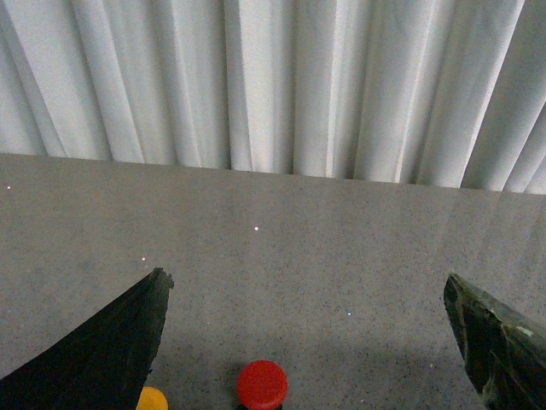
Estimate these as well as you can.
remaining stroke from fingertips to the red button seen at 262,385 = 7 cm
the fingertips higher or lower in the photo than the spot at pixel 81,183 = Lower
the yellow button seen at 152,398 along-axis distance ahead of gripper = 6 cm
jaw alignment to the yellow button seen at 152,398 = Left: 9 cm, down: 16 cm
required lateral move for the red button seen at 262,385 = Left
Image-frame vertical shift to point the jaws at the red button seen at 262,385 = Down
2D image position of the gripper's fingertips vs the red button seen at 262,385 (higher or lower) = Higher
